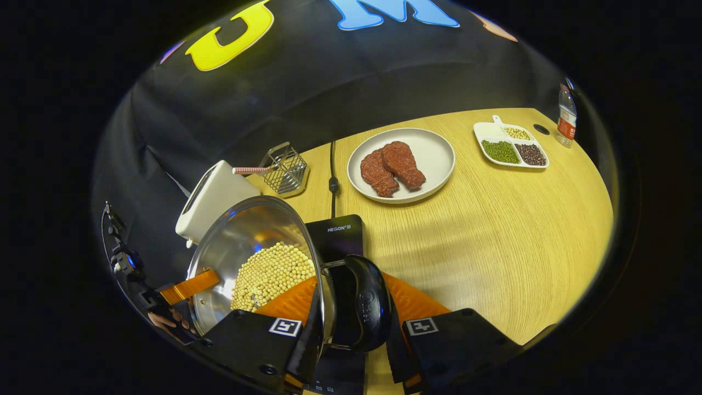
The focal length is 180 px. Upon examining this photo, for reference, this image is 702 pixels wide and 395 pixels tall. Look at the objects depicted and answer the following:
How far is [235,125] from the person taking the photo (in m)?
0.398

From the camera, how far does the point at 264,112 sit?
1.295ft

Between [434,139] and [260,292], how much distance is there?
0.419 meters

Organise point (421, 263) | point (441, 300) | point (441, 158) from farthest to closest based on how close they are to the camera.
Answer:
point (441, 158) > point (421, 263) > point (441, 300)

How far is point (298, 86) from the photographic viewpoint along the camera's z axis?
1.135 ft

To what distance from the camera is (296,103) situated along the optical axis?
38.9cm

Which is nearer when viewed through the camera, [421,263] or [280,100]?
[421,263]

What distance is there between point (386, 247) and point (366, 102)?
1.327 feet

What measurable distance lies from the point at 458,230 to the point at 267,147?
557 mm

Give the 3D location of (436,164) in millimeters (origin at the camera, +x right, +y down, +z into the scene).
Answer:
(157, -80, 296)

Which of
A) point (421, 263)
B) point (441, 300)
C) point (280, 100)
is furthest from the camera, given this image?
point (280, 100)

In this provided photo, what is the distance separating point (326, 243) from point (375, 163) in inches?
7.83

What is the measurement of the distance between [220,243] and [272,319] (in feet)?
0.708

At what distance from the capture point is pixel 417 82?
13.13 inches

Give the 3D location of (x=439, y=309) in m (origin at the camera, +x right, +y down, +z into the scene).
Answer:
(0.050, 0.070, 0.074)

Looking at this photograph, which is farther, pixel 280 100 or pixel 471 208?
pixel 280 100

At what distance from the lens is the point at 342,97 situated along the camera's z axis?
1.269ft

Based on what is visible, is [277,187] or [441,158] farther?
[277,187]

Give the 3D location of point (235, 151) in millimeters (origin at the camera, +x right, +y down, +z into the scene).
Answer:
(-382, -188, 460)

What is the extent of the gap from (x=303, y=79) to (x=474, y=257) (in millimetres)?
543

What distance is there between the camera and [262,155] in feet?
1.651

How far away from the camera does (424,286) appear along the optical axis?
19.2 centimetres

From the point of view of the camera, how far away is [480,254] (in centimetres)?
18.1
